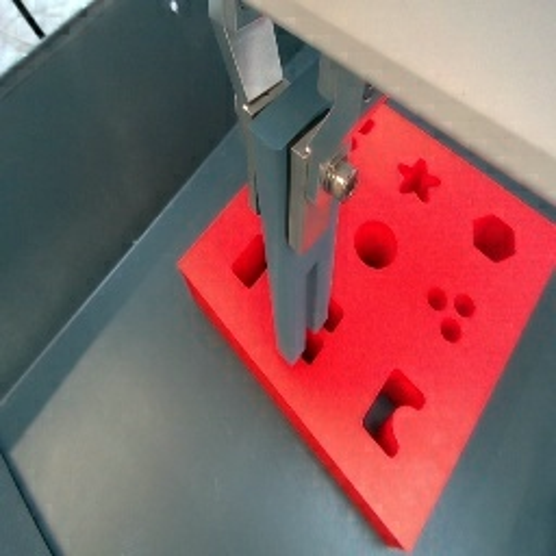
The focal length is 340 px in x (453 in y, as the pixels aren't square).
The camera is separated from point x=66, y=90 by 27.0 cm.
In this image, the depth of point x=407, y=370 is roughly 24.0 cm.
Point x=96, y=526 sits 26.2 cm from the camera.
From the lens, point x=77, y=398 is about 30.0 cm away.
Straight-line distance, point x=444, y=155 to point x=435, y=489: 21.5 cm.
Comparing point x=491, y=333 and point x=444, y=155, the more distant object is point x=444, y=155.
